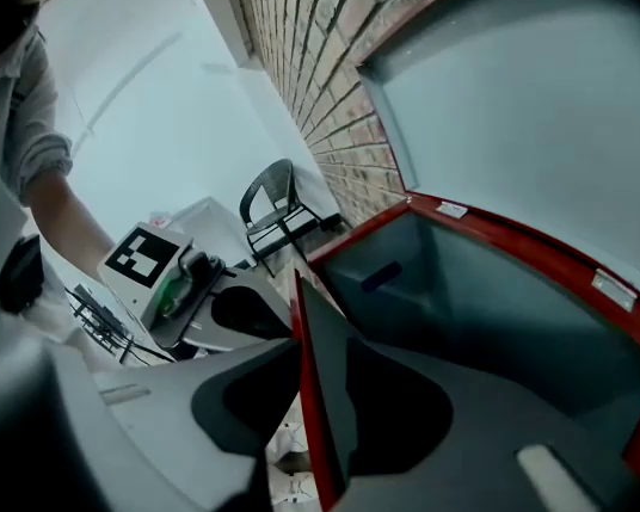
Which has the larger depth value, the point at <453, 272> or the point at <285, 117>?
Farther: the point at <285, 117>
Tell me the distance from the camera to the point at <370, 185>.
Around 20 inches.
I'm trying to tell which is farther from the camera, the point at <186, 168> or the point at <448, 104>.
The point at <186, 168> is further away.
Distance from the point at <285, 117> to the point at <302, 250>?
Estimated: 40 inches.
Determine the distance from the point at <171, 328> to the point at <186, 168>.
Estimated: 65 inches.
Depth to the point at <171, 328>, please.
5 inches or so.
How far from the camera would you say the point at <302, 250> is?
I'd estimate 58 inches.
Give me the direct distance from the point at <453, 272> to the point at <370, 185>.
I'd say 14 inches.
